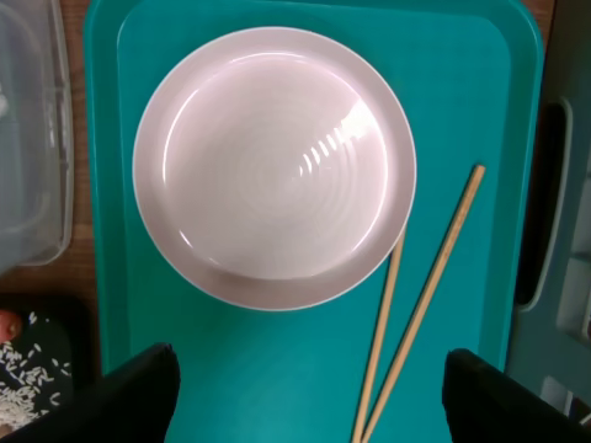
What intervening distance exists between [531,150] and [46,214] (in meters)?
0.34

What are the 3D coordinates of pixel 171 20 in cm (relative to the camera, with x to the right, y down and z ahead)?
(-8.1, -13.2, 26.5)

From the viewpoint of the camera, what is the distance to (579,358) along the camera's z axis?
24.3 centimetres

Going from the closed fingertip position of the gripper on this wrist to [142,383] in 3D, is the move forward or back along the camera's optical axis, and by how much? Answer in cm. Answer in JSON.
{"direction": "back", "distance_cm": 1.8}

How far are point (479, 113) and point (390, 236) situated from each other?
0.11 meters

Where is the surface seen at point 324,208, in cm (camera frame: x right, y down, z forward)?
(2.1, -0.9, 28.5)

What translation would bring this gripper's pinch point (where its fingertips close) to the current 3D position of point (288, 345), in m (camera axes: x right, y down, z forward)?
(-0.008, 0.061, 0.213)

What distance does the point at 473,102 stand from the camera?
0.928 ft

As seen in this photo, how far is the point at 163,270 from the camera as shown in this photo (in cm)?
29.4

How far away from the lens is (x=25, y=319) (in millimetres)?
289

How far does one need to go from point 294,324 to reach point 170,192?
133 mm

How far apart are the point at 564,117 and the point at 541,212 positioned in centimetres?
6.8

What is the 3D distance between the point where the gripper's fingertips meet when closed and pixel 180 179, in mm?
208

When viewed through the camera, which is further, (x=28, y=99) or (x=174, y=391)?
(x=28, y=99)

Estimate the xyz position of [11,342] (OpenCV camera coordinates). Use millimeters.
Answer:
(-206, 88, 296)

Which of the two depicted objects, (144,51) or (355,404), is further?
(355,404)

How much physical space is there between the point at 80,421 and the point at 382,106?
0.25m

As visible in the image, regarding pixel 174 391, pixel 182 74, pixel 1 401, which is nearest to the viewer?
pixel 174 391

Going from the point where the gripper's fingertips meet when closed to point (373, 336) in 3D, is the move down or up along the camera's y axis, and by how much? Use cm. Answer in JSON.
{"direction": "down", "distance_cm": 5.6}

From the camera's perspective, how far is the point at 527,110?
10.78 inches

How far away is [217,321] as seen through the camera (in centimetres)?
30.2

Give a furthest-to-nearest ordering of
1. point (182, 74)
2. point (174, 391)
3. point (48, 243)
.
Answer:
point (48, 243) → point (182, 74) → point (174, 391)

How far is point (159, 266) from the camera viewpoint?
0.962 ft

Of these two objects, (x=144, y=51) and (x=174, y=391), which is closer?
(x=174, y=391)

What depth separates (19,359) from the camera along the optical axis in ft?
0.98

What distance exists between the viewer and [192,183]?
10.93 inches

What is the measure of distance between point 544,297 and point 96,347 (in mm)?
327
